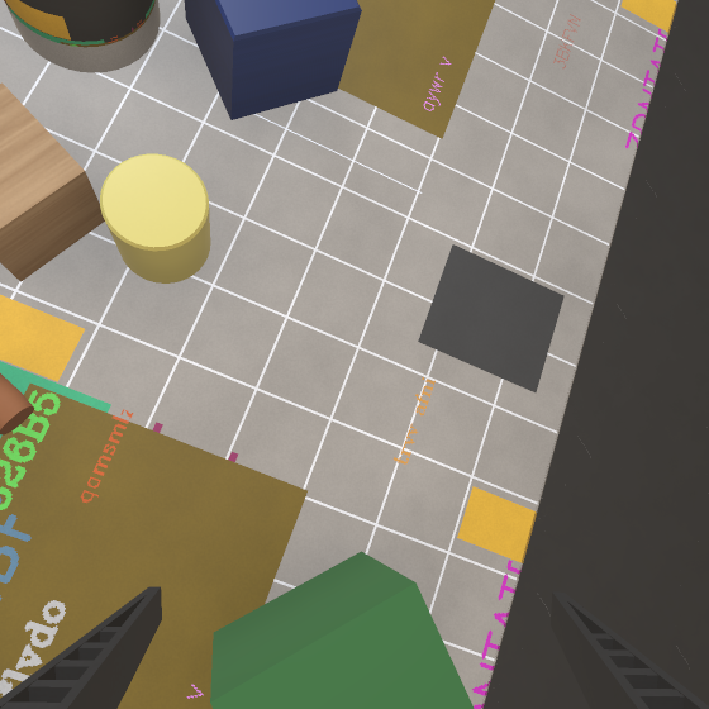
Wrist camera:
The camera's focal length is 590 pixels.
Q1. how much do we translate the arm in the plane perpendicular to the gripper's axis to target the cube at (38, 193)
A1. left: 3.9 in / up: 4.0 in

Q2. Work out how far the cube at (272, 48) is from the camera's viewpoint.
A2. 8.3 in

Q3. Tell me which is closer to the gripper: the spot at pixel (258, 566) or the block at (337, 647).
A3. the block at (337, 647)

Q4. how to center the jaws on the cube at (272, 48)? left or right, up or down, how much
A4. left: 1.2 in / up: 6.1 in

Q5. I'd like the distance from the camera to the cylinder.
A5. 7.5 in

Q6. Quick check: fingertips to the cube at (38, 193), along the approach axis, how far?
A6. 2.4 in

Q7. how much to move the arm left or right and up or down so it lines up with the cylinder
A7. left: 2.6 in / up: 3.7 in

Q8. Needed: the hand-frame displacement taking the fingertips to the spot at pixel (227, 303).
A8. left: 2.0 in / up: 2.5 in / forward: 4.0 in

